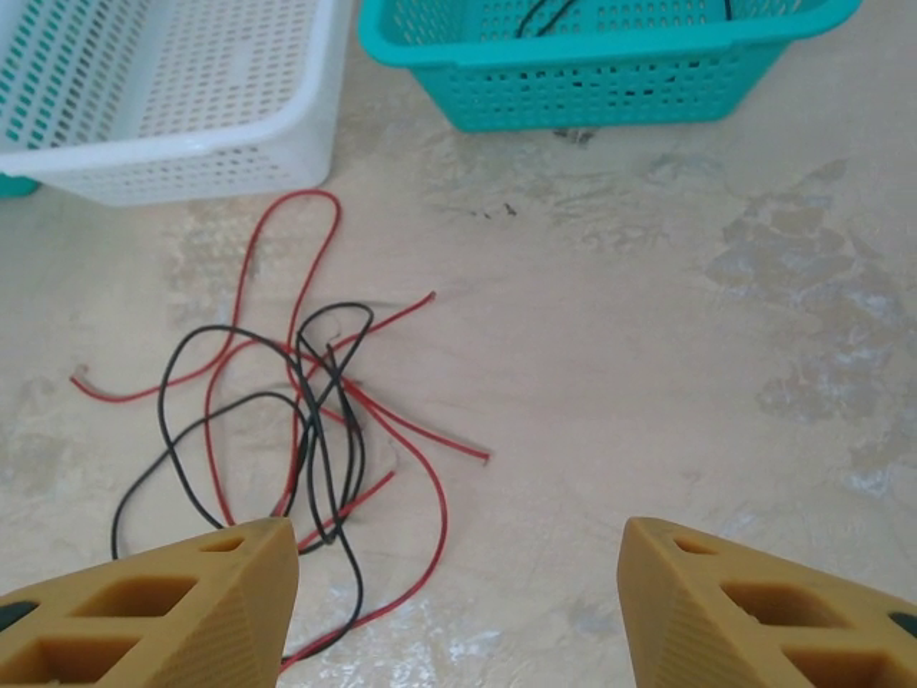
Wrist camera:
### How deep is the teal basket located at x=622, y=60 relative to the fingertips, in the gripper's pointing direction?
0.274 m

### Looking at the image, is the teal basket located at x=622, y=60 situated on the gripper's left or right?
Right

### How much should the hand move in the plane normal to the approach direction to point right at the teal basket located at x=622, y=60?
Right: 0.087 m / up: 0.071 m

